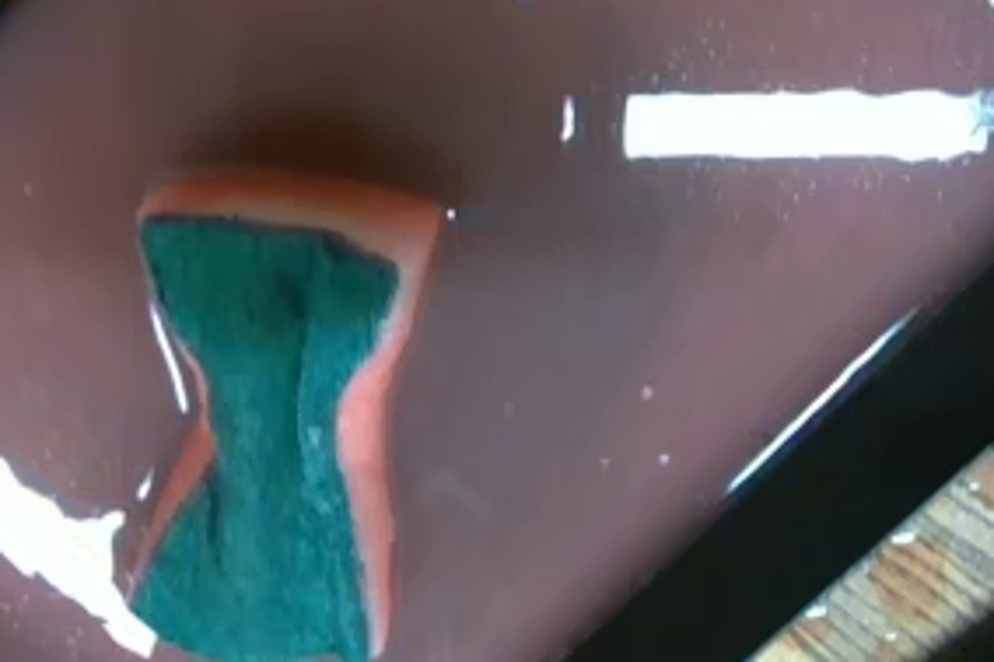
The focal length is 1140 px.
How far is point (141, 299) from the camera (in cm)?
22.2
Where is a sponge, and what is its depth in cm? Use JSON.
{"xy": [288, 253], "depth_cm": 19.3}
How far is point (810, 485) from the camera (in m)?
0.23
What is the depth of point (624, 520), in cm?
24.6
